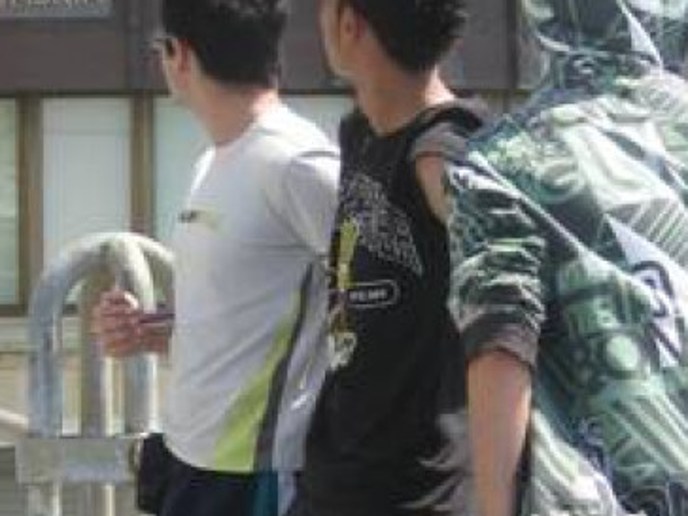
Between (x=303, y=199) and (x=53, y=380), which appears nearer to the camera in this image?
(x=303, y=199)

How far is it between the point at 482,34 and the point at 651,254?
59.8 feet

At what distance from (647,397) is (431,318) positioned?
46 centimetres

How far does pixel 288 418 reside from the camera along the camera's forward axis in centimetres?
381

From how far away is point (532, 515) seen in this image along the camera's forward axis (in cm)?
288

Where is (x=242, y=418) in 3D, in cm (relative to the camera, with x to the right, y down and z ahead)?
(-16, 25, 383)

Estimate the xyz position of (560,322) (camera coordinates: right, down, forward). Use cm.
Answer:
(26, 8, 294)

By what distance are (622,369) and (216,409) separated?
3.52ft

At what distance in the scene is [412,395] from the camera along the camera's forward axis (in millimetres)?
3288

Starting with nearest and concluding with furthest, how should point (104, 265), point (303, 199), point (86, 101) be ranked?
point (303, 199) < point (104, 265) < point (86, 101)

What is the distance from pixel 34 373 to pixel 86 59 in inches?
649

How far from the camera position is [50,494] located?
4579 mm

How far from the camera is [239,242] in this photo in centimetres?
380

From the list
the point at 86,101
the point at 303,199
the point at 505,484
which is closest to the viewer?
the point at 505,484

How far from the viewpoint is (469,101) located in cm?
334

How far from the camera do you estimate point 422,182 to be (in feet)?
10.7

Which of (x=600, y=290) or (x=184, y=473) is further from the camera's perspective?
(x=184, y=473)

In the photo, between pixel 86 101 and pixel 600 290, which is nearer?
pixel 600 290

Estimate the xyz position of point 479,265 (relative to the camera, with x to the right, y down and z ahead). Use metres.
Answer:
(0.16, 0.01, 2.90)

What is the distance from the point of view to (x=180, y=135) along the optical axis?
21322mm

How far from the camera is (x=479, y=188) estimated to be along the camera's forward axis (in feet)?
9.65

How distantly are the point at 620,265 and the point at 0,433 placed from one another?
2047 millimetres

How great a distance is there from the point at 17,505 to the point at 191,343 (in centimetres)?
1856
